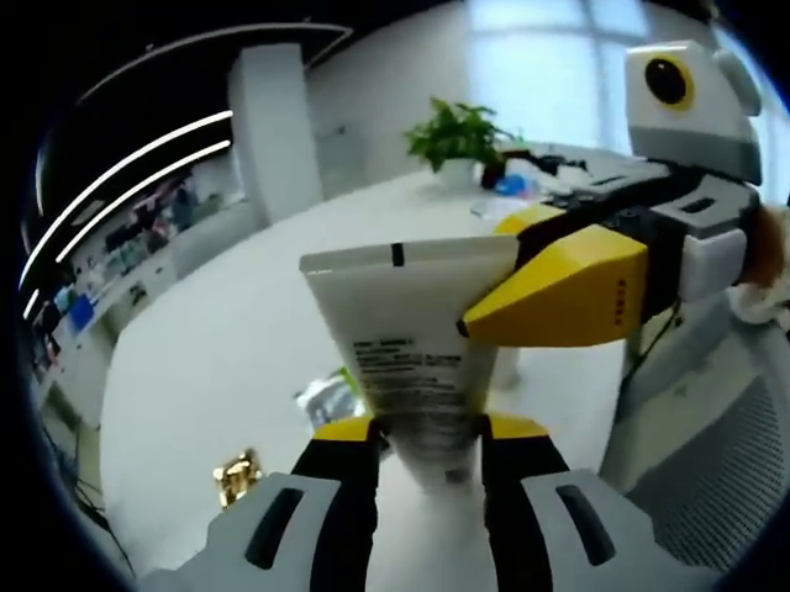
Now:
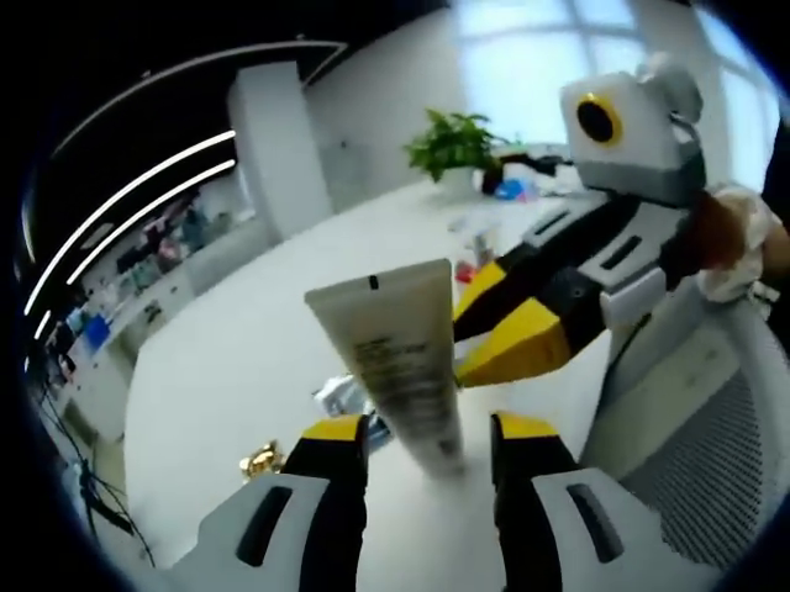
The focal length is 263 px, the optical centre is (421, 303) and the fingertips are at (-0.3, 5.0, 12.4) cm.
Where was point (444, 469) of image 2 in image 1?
[449, 491]
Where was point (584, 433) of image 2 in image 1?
[600, 452]
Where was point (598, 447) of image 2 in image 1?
[610, 465]
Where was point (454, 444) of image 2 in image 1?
[466, 472]
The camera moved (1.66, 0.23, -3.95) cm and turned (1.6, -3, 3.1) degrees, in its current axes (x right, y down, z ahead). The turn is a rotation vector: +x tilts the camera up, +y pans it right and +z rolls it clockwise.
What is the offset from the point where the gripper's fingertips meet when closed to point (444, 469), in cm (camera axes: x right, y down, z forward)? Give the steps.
Same point in image 1: (449, 491)
Lens distortion: too large to triangulate
Estimated depth ≈ 18.1 cm
Right of the camera ≈ 1.9 cm
Down from the camera ≈ 13.4 cm
From the fingertips = (right, down, depth) - fingertips = (1.9, 13.4, 18.1) - (-0.3, 5.0, 12.4) = (2.2, 8.4, 5.7) cm
If I closed now, would that point be between the fingertips? no
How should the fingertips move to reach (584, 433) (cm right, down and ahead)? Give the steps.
Same point in image 1: (600, 452)
Lens distortion: too large to triangulate
Estimated depth ≈ 18.5 cm
Right of the camera ≈ 15.0 cm
Down from the camera ≈ 11.9 cm
From the fingertips = (right, down, depth) - fingertips = (15.0, 11.9, 18.5) - (-0.3, 5.0, 12.4) = (15.3, 6.9, 6.1) cm
If I closed now, would that point be between the fingertips? no
